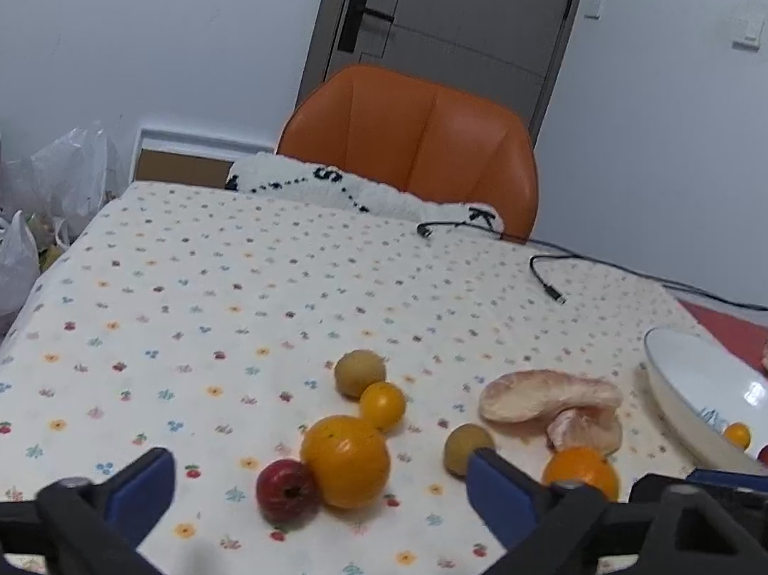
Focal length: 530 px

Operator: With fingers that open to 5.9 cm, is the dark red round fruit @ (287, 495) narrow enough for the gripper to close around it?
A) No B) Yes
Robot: B)
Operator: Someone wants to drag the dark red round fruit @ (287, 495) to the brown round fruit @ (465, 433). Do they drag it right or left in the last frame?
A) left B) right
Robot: B)
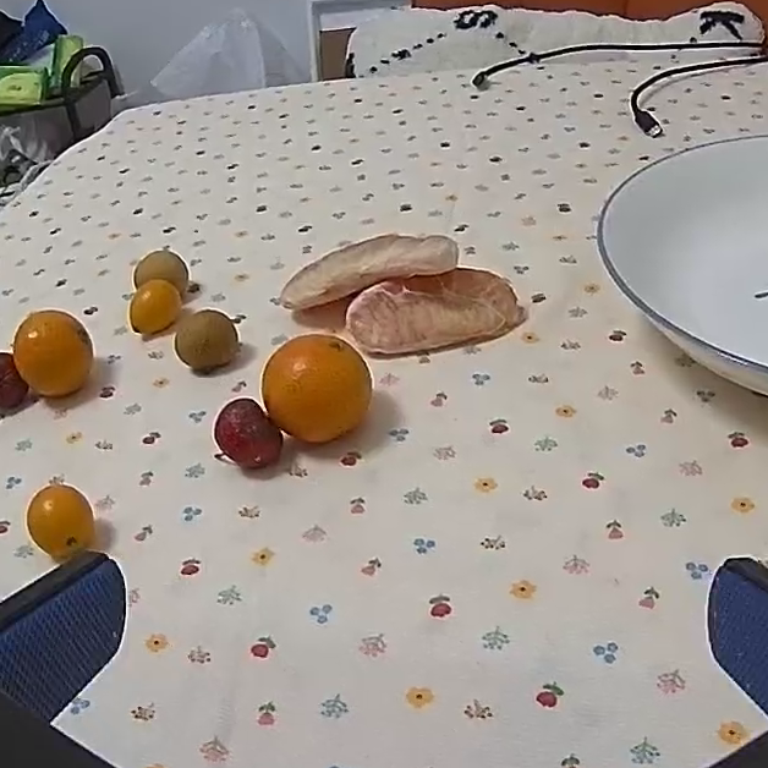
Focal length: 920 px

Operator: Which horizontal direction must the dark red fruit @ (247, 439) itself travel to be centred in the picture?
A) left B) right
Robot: B)
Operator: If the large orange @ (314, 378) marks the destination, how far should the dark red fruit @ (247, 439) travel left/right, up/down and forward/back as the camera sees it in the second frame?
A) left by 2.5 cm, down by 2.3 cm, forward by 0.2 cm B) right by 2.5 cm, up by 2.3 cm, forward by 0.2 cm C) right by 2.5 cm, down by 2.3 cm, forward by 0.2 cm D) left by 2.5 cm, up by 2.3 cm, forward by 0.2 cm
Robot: B)
